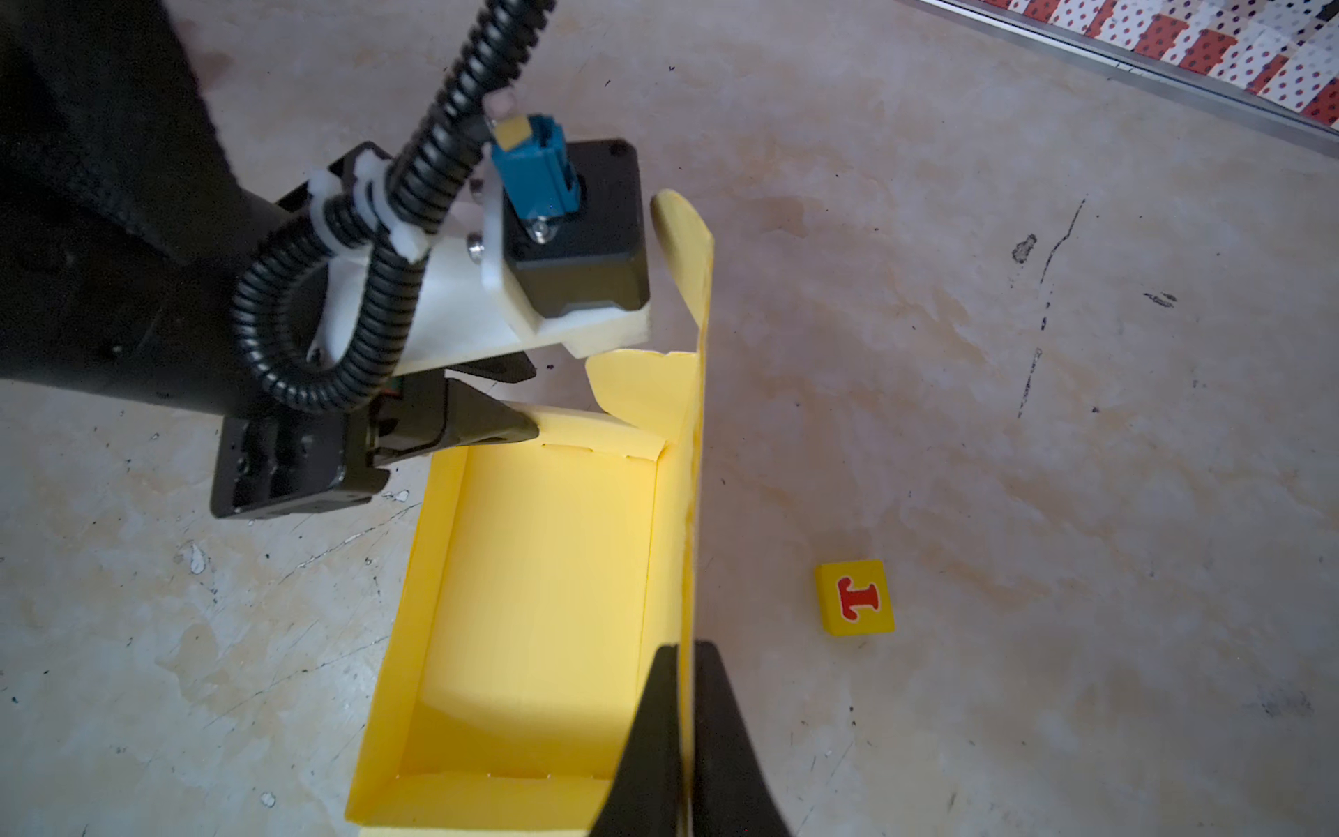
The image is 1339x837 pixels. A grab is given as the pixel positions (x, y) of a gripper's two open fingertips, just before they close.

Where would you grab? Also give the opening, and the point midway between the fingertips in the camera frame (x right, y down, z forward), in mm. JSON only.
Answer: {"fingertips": [[795, 599], [900, 592]], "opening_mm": 51, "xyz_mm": [83, 86, 230]}

